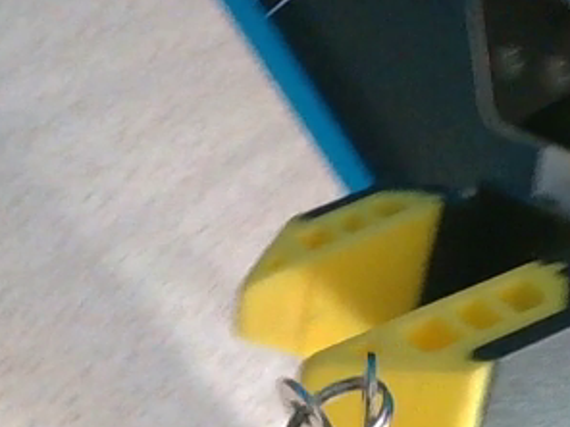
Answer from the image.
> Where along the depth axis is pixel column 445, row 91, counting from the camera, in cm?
Depth: 67.6 cm.
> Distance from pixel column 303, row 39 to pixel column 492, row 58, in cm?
The distance is about 54.8 cm.
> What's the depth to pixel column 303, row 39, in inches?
It's about 28.8 in away.
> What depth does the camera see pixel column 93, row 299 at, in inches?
Approximately 18.6 in.
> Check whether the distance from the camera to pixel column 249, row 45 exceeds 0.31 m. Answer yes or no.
yes
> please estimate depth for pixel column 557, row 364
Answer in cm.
That's 14.8 cm.
